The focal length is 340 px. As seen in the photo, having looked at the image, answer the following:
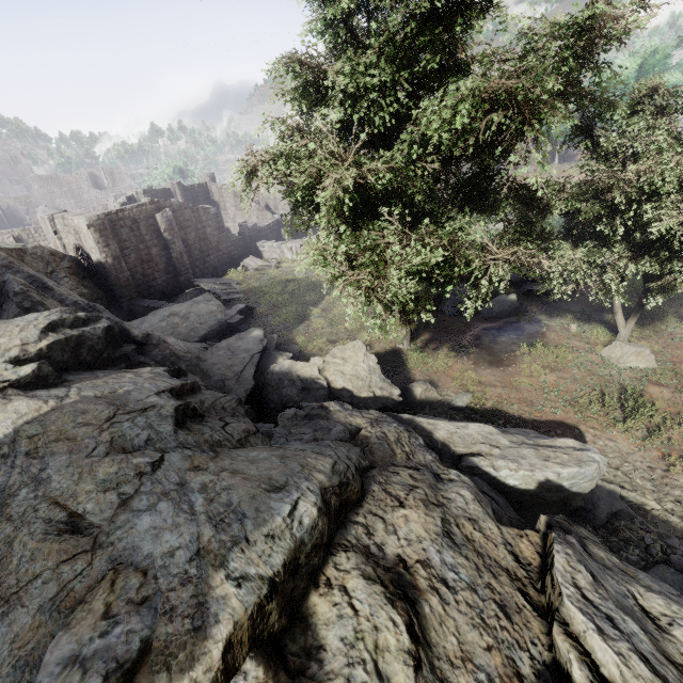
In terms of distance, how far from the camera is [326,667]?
10.1 ft

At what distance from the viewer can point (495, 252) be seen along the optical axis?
8.36 metres

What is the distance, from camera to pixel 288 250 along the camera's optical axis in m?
33.2

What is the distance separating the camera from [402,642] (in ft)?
10.8

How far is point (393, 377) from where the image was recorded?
14375 millimetres

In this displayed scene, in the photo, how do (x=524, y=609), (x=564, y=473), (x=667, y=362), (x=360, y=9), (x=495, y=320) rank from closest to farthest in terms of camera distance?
1. (x=524, y=609)
2. (x=564, y=473)
3. (x=360, y=9)
4. (x=667, y=362)
5. (x=495, y=320)

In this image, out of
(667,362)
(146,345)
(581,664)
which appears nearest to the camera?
(581,664)

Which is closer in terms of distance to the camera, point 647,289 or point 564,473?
point 564,473

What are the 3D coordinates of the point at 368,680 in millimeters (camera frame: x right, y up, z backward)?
(236, -2944, -2967)

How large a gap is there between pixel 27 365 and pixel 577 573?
9893 millimetres

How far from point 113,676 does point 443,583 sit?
3.26 metres

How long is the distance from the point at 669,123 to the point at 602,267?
4.36m

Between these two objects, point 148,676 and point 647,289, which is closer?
point 148,676

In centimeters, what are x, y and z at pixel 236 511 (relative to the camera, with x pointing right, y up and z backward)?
(-117, -189, -379)

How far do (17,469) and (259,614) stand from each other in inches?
156

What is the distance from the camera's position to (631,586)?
171 inches

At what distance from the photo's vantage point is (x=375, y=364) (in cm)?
1202

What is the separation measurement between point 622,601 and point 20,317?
13.4 meters

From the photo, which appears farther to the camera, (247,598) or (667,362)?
(667,362)

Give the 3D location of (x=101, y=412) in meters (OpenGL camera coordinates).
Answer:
(-3.76, -1.11, -5.36)

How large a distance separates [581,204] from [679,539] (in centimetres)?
897

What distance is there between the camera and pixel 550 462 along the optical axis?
707cm

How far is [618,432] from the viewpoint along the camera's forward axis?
10.2 meters
